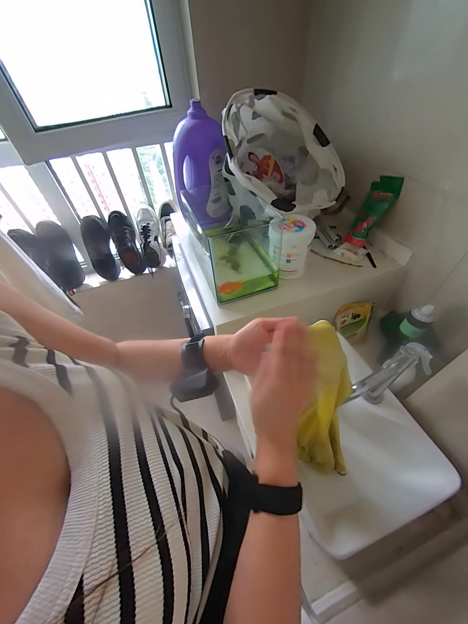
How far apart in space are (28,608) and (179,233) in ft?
3.703

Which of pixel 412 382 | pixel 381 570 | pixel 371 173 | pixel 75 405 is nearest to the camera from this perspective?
pixel 75 405

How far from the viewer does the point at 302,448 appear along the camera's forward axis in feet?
1.653

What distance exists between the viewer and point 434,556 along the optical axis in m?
0.413

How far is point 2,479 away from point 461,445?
71.4 cm

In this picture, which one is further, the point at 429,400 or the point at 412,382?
the point at 412,382

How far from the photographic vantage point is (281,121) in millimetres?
702

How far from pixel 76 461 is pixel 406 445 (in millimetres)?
610

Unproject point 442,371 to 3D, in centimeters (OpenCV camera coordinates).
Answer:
(41.1, 11.7, 45.4)

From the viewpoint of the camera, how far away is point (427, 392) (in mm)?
507

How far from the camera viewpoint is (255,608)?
0.726 feet

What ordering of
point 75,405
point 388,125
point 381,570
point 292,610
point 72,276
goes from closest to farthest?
point 75,405, point 292,610, point 381,570, point 388,125, point 72,276

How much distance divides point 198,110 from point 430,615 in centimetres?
114.0

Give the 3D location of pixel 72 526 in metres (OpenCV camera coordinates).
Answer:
(-0.109, 0.144, 0.155)

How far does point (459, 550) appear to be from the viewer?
403mm

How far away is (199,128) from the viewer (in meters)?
0.718

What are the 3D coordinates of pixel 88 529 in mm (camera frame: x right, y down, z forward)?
(-100, 149, 158)

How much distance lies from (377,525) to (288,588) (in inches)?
11.33

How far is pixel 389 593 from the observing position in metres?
0.382

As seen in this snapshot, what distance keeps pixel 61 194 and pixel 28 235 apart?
0.845 feet

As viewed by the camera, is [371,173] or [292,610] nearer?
[292,610]

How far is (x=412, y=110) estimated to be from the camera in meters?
0.855

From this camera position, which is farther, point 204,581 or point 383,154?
point 383,154
